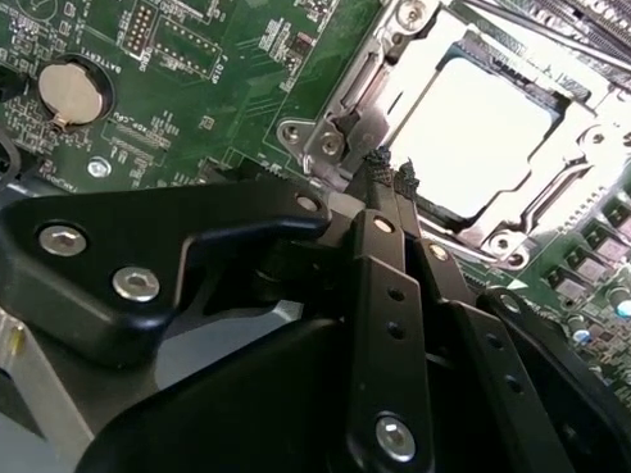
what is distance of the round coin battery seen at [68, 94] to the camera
Roughly 161mm from the viewpoint.

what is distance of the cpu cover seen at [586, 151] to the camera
Roughly 155mm from the viewpoint.

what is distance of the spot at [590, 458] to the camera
Roughly 88mm from the viewpoint.

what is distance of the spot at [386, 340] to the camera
Roughly 79mm from the viewpoint.

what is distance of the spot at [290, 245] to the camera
Roughly 106mm from the viewpoint.

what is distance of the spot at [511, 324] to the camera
Roughly 108mm from the viewpoint.

